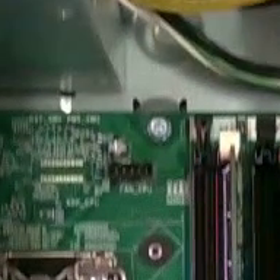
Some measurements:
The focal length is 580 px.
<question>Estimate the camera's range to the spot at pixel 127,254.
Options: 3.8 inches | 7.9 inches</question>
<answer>7.9 inches</answer>
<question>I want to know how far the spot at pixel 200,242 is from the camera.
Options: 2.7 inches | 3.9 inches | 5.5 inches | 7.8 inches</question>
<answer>7.8 inches</answer>
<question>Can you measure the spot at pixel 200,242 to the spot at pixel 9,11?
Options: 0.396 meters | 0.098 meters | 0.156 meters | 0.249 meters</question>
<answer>0.098 meters</answer>
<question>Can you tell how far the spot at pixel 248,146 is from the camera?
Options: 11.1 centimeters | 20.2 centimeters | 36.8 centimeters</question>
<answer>20.2 centimeters</answer>
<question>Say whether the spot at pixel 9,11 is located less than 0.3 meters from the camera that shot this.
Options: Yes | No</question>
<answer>Yes</answer>
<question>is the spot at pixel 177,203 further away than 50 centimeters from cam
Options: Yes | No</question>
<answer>No</answer>
